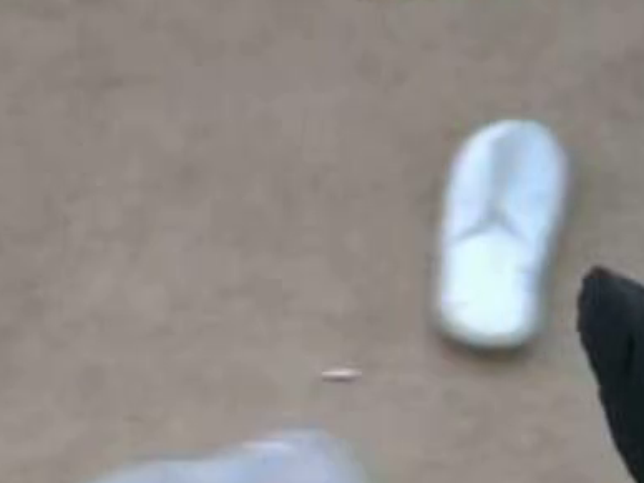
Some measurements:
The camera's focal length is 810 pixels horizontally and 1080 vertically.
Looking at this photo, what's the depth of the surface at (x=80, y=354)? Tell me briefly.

It's about 663 millimeters away.

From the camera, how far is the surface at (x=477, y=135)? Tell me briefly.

It's 815 millimeters away.

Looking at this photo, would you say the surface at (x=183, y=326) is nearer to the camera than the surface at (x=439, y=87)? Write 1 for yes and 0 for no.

1

